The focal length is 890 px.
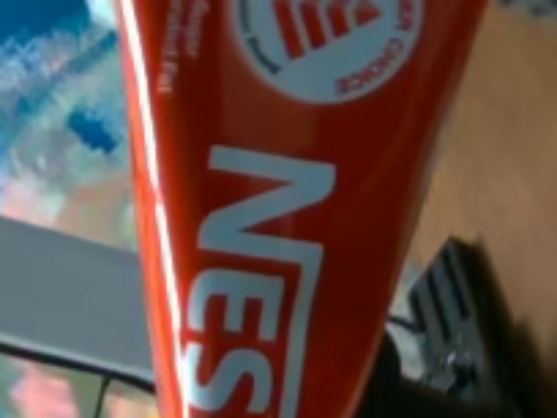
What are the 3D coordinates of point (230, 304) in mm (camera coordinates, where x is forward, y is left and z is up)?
(70, 4, -8)

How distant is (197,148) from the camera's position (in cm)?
6.8

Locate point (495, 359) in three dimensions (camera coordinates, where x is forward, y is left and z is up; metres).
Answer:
(0.522, -0.125, -0.088)

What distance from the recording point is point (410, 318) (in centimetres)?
65.5

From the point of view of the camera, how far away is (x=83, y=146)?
1.024m

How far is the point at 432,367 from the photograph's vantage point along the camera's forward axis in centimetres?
58.1

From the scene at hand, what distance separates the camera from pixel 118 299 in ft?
1.331

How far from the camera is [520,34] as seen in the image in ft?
2.423

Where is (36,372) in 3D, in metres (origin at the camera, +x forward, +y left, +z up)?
(1.187, 0.335, -0.226)

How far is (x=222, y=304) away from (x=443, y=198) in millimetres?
685

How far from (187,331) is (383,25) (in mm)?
28

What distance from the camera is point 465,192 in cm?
70.7

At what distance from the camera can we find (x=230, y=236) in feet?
0.227

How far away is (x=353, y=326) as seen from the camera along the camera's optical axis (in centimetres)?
7.2
